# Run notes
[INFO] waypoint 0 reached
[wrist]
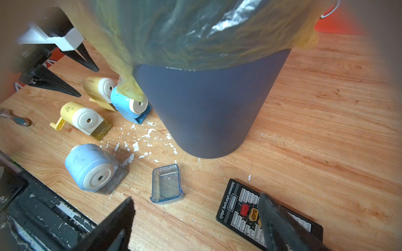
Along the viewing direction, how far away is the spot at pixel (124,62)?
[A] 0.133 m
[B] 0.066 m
A
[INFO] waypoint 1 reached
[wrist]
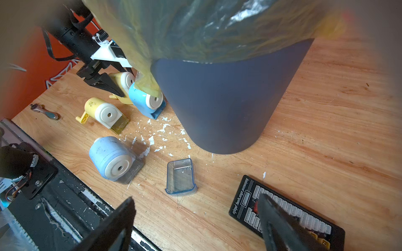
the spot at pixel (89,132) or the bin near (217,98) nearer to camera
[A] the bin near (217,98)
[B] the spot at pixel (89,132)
A
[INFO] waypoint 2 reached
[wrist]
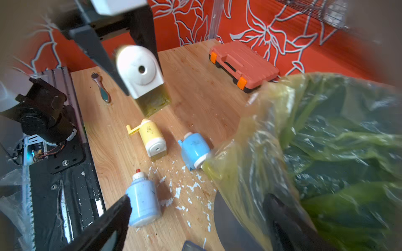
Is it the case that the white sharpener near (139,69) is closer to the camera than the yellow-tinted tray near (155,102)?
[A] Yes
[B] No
A
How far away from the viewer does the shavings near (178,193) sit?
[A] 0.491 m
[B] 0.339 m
B
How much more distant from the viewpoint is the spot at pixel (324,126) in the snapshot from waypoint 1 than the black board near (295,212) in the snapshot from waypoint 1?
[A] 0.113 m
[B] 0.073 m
B
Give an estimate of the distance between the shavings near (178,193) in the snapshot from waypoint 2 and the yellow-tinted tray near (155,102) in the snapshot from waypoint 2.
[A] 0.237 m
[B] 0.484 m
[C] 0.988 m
A
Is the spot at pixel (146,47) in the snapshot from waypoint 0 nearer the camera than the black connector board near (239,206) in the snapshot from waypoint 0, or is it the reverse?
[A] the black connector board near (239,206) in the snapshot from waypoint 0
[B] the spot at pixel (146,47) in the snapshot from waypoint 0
B
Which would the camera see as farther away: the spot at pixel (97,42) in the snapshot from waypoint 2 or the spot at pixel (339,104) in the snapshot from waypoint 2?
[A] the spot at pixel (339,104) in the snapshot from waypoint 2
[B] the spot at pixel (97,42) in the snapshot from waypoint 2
A
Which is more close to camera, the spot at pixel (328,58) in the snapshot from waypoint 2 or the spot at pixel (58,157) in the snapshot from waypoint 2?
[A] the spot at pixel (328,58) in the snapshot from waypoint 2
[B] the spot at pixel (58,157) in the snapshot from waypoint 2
B
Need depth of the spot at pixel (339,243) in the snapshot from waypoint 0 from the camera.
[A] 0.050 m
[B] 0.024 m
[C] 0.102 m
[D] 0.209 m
D
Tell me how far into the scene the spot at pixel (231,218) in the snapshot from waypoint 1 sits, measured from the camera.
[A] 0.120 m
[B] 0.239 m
B
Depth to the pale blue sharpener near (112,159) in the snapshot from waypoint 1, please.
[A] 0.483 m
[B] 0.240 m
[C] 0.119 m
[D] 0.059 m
B
